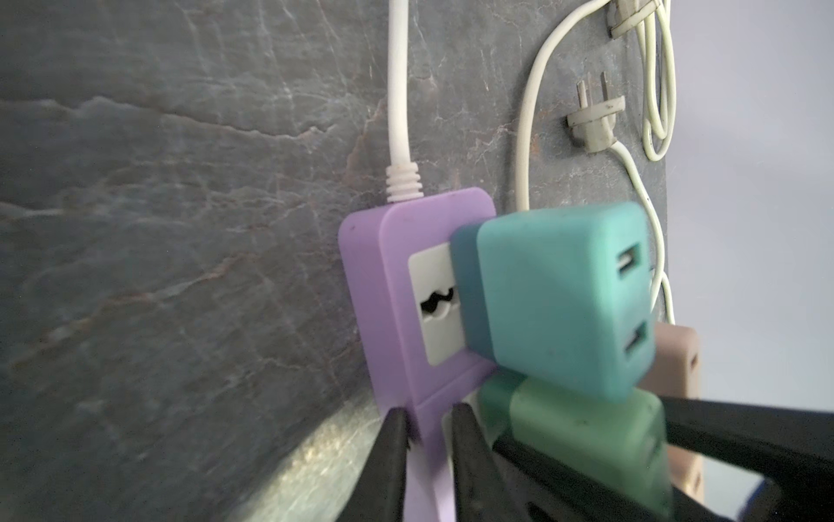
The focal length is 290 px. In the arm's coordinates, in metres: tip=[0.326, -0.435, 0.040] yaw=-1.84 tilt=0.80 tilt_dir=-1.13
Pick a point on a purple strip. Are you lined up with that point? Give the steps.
Purple strip: pixel (393, 280)
Where the gripper would land if lowered straight down: (419, 426)
Gap right in the picture ≈ -0.015 m
Gap up in the picture ≈ 0.045 m
Picture right, in the arm's axes = (cos(yaw), sin(yaw)) = (cos(-1.84), sin(-1.84)) = (-0.266, -0.964)
Picture up, in the arm's axes = (-sin(yaw), cos(yaw)) = (0.964, -0.266)
Move = gap right × picture right + gap up × picture up = -0.015 × (-0.266, -0.964) + 0.045 × (0.964, -0.266) = (0.047, 0.002) m
Goal = tip + move = (0.326, -0.435) + (0.047, 0.002) = (0.373, -0.433) m
Length of the move = √(0.047² + 0.002²) = 0.047 m
Lined up (within 0.02 m)? 0.047 ≥ 0.02, so no
